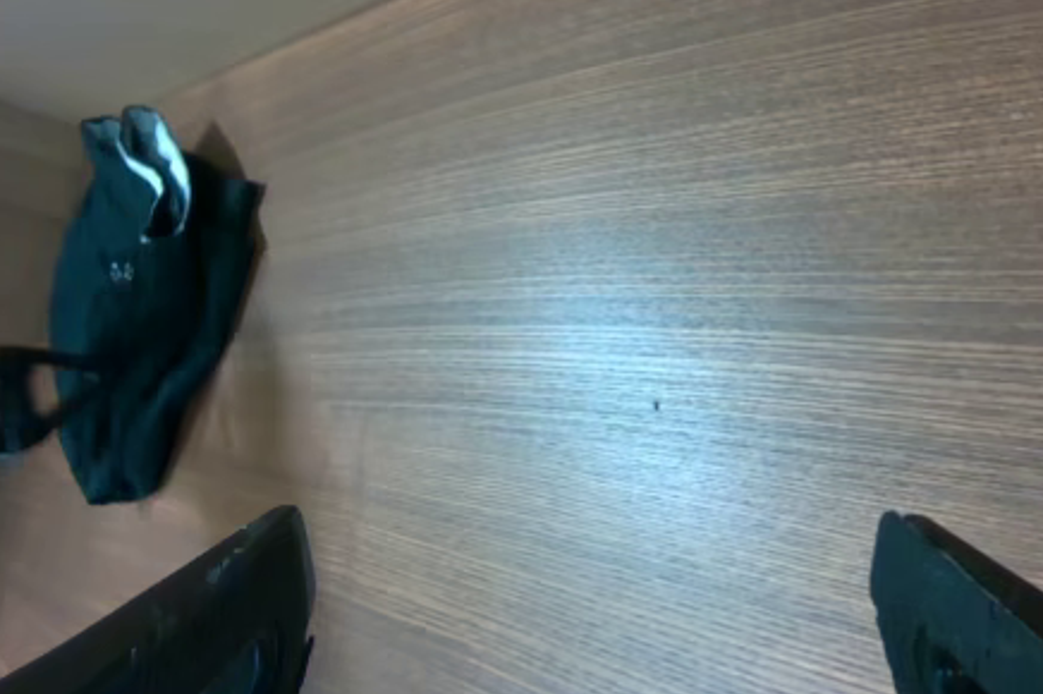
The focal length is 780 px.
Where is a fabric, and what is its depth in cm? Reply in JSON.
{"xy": [151, 274], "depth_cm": 55.2}
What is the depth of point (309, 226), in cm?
53.6
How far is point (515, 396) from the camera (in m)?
0.376
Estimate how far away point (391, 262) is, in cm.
46.6
